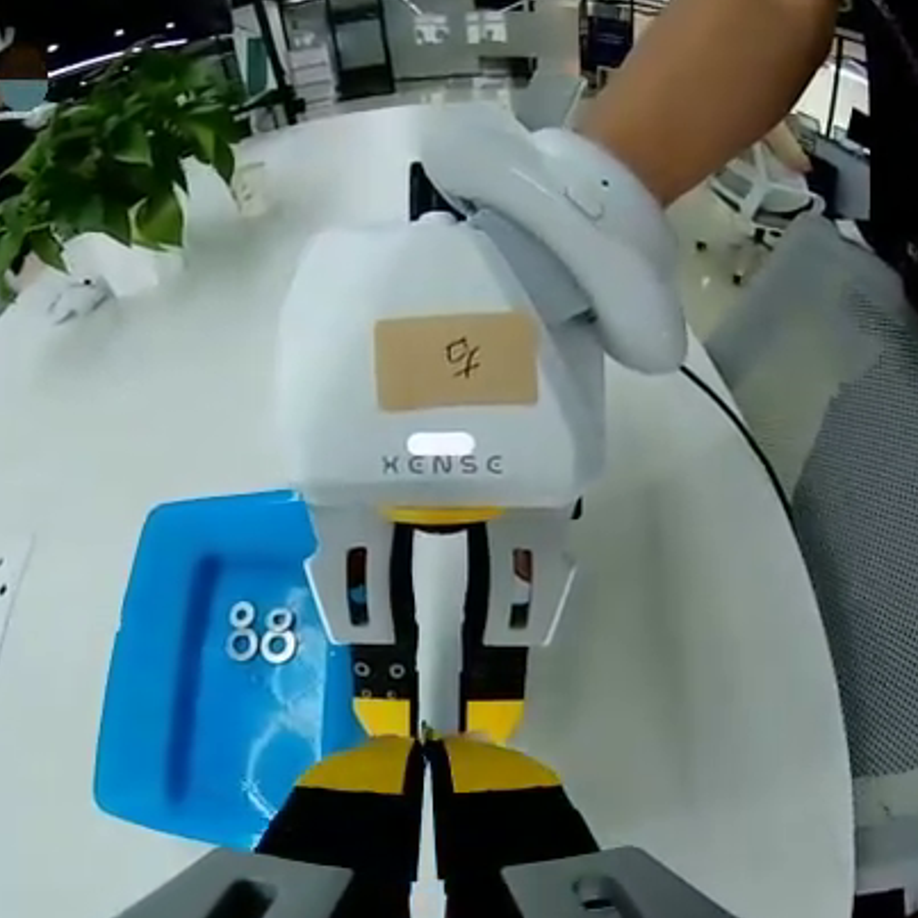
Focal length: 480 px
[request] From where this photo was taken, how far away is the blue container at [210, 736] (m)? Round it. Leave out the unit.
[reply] 0.22
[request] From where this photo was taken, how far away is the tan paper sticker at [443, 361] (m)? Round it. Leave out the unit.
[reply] 0.07
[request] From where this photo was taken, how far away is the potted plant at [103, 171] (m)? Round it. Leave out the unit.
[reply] 0.33
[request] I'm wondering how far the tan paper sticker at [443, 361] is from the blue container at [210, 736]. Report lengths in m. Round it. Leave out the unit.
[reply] 0.23
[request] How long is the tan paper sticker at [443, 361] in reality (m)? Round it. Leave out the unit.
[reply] 0.03
